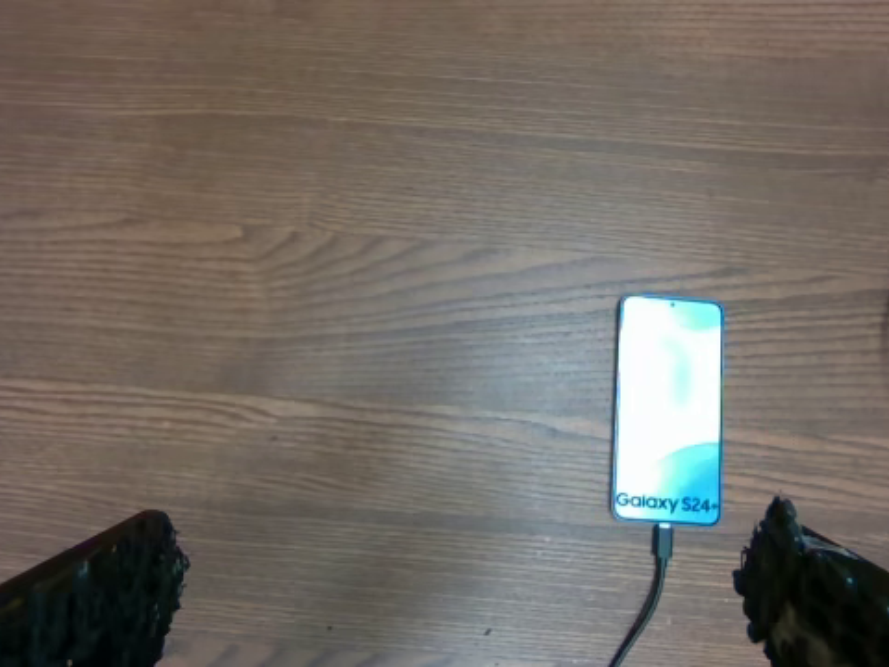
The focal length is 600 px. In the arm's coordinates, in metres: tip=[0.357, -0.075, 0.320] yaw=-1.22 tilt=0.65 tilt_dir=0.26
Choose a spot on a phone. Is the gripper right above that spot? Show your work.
Phone: at (667, 428)
Where the gripper would land: (440, 472)
Error right in the image ≈ 0.158 m
Error up in the image ≈ 0.031 m
Image right, in the arm's axes = (cos(yaw), sin(yaw)) = (cos(-1.22), sin(-1.22)) = (0.344, -0.939)
Image up, in the arm's axes = (-sin(yaw), cos(yaw)) = (0.939, 0.344)
Move = error right · image right + error up · image up = 0.158 · (0.344, -0.939) + 0.031 · (0.939, 0.344) = (0.083, -0.138) m
New position = tip + move = (0.357, -0.075) + (0.083, -0.138) = (0.440, -0.213) m
Length of the move = √(0.083² + (-0.138)²) = 0.161 m
Lined up (within 0.02 m)? 0.161 ≥ 0.02, so no
